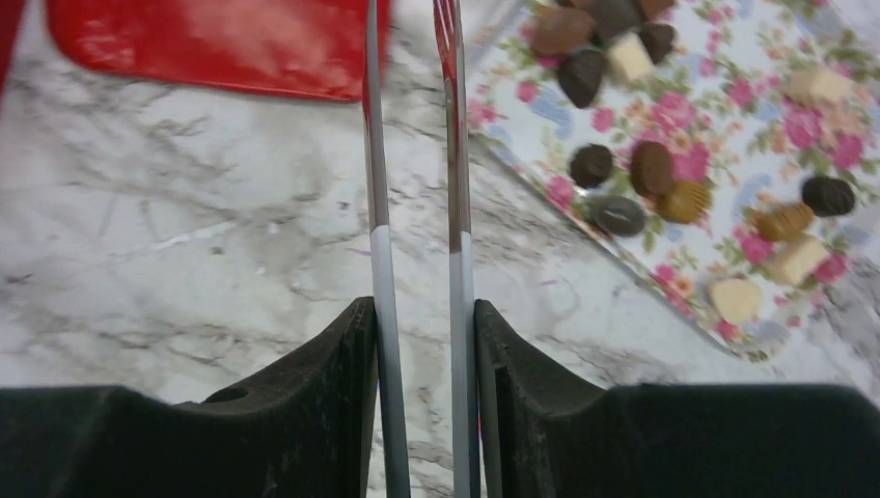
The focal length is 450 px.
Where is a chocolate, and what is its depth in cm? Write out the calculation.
Pixel: (826, 192)
Edges: (829, 177), (829, 216)
Apparent size = 216 − 177 = 39 px
True size ≈ 2.6 cm
Distance from the camera = focal length × true size / apparent size = 450 × 2.6 / 39 = 30.0 cm
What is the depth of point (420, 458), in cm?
31.2
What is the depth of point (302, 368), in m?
0.09
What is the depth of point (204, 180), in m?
0.27
